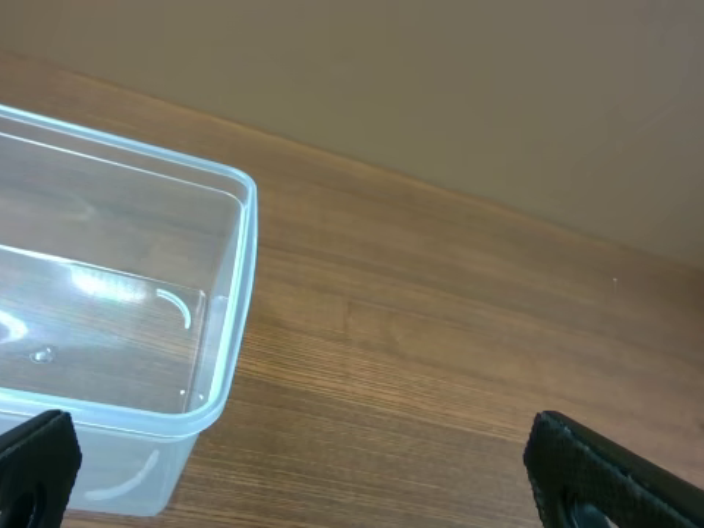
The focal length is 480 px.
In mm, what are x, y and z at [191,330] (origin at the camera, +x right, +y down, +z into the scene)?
(-108, 45, 310)

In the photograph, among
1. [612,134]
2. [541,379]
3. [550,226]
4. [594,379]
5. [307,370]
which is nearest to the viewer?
[307,370]

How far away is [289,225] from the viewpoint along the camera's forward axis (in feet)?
1.485

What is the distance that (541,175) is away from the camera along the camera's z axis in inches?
25.85

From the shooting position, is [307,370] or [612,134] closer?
[307,370]

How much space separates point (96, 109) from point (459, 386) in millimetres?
465

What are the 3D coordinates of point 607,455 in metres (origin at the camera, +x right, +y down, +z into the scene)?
(0.039, 0.030, 0.077)

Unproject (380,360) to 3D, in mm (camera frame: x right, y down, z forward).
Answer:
(20, 71, 357)

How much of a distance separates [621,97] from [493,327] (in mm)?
357

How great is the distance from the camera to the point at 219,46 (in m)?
0.541

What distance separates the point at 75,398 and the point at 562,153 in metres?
0.614

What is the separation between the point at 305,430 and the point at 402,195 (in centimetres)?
36.8

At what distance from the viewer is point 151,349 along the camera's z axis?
28.7cm

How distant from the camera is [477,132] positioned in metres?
0.618

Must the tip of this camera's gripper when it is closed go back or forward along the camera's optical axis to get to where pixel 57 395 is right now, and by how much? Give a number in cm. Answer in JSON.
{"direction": "forward", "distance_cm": 14.8}

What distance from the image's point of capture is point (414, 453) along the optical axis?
302mm

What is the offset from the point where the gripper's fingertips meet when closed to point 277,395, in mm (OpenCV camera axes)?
(-37, 49, 202)

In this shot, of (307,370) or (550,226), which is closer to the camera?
(307,370)

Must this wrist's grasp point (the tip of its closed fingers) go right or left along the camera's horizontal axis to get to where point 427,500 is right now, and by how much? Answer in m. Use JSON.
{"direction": "right", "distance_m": 0.053}

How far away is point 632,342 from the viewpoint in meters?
0.513

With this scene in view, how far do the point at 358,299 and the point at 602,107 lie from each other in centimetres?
42.1

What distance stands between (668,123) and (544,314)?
321mm

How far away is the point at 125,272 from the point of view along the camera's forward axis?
1.081 ft

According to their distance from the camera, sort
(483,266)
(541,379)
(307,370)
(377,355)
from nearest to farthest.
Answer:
(307,370) < (377,355) < (541,379) < (483,266)

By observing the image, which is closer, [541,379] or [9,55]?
[541,379]

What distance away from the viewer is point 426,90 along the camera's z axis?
583 millimetres

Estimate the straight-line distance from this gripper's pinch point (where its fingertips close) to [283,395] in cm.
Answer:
21.3
